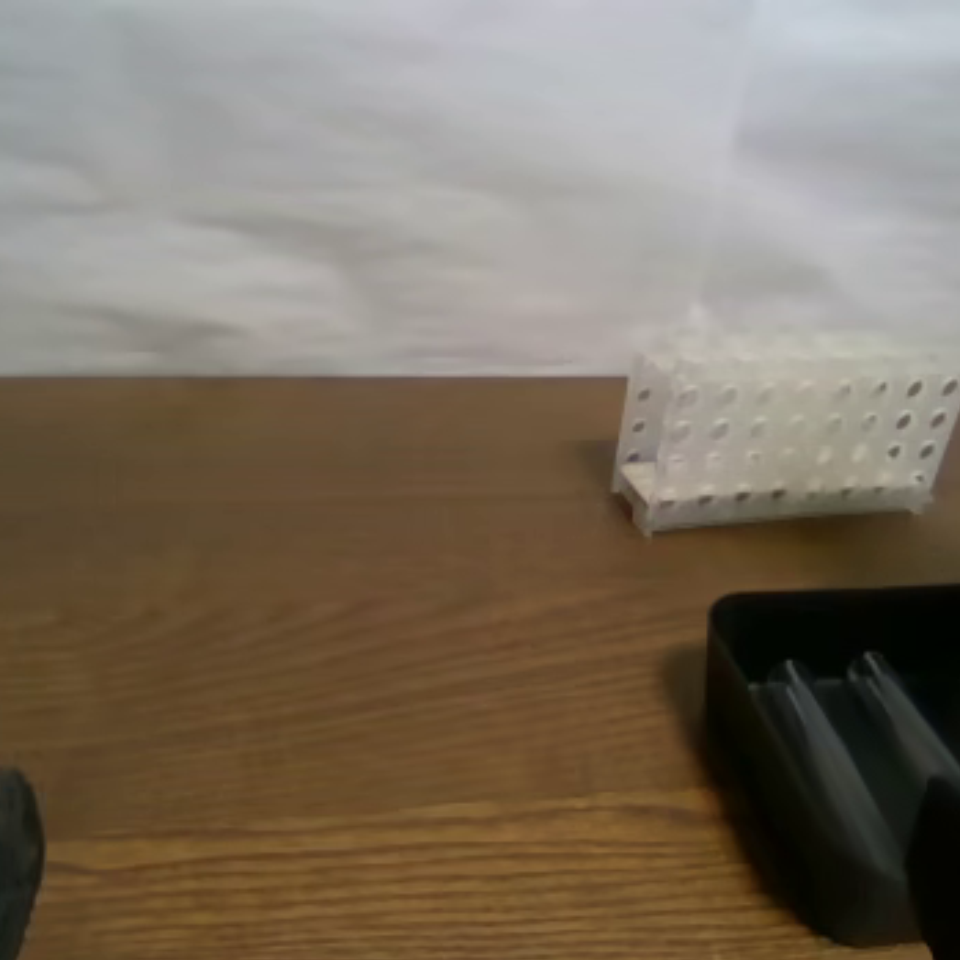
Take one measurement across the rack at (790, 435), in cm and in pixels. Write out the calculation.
Actual span ≈ 9.9 cm
Edge pixels: (788, 516), (792, 337)
Span in pixels = √((792 − 788)² + (516 − 337)²) = 179 px
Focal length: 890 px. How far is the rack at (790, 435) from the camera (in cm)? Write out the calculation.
Depth = focal length × actual span / span in pixels = 890 × 9.9 / 179 = 49.2 cm
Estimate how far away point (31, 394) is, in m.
0.575
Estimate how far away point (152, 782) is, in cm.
31.5
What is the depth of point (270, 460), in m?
0.519
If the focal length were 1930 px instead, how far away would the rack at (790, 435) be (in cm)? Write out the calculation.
Depth = focal length × actual span / span in pixels = 1930 × 9.9 / 179 = 106.7 cm
